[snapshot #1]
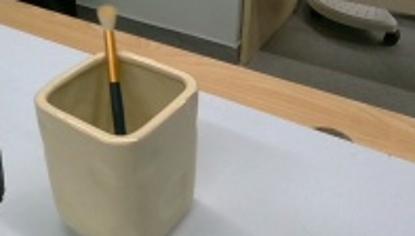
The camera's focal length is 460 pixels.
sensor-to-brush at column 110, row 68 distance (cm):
29
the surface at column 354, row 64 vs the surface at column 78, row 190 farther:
surface at column 354, row 64
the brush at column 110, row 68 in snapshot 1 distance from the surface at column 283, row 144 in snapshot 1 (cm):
18
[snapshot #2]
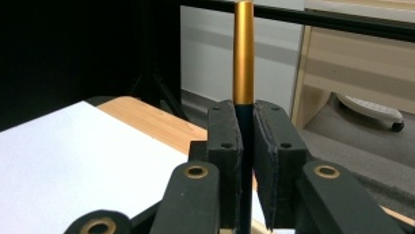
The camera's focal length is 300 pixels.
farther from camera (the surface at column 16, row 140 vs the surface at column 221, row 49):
surface at column 221, row 49
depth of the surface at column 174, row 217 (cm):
6
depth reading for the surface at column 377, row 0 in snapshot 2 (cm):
105
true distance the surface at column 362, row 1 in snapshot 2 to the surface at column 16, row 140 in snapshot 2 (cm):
117
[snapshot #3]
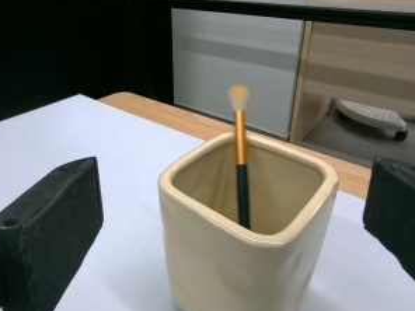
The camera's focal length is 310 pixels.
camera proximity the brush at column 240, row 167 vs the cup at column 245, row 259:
cup
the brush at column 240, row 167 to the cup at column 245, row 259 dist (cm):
6
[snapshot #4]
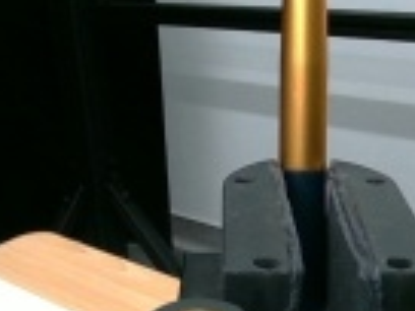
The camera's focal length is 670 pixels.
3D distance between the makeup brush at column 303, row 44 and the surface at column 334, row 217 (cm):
3
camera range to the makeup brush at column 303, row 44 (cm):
10
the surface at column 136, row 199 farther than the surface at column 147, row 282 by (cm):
112
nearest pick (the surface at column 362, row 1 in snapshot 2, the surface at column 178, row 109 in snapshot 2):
surface at column 362, row 1 in snapshot 2
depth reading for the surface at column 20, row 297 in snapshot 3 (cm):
6
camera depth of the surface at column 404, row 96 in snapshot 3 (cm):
116
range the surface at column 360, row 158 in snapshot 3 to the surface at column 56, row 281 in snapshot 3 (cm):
164
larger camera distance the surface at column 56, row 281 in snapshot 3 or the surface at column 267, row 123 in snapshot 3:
surface at column 267, row 123 in snapshot 3
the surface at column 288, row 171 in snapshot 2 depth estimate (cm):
8
